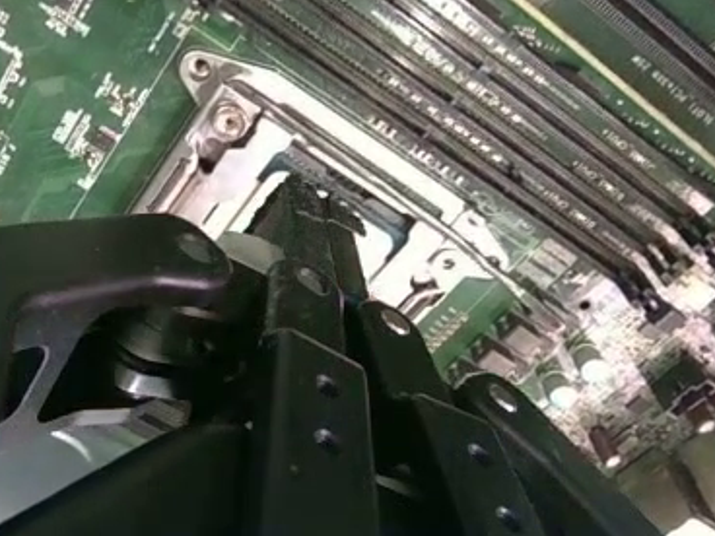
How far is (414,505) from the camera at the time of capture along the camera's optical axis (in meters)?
0.091

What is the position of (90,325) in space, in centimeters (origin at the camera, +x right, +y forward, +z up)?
(-3.6, 10.2, -0.8)

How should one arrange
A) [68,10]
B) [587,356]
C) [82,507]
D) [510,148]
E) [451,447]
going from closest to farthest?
1. [82,507]
2. [451,447]
3. [68,10]
4. [510,148]
5. [587,356]

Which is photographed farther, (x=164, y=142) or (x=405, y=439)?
(x=164, y=142)

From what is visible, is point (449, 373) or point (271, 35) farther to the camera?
point (449, 373)

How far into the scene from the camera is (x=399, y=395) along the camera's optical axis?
0.106 meters

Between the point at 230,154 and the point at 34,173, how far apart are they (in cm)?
5.3

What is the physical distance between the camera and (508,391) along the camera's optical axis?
12.6cm

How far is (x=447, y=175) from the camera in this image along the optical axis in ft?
0.663

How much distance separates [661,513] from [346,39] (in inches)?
6.69

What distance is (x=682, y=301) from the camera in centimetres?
20.8

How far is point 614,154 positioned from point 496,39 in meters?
0.042

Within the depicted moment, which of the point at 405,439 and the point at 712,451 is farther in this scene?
the point at 712,451

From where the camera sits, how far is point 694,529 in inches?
9.33

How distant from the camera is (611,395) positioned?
0.806ft

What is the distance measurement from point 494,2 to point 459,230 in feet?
0.192

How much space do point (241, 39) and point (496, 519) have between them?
0.131 metres

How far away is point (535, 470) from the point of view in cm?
11.0

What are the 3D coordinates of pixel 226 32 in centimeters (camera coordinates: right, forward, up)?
(-3.1, 17.8, 5.5)

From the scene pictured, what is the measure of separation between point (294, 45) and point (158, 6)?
3.3 cm

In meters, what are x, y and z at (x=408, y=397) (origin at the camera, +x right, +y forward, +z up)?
(0.006, 0.102, -0.017)

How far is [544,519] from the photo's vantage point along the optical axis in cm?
10.6

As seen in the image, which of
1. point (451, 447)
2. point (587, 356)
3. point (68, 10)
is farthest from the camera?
point (587, 356)
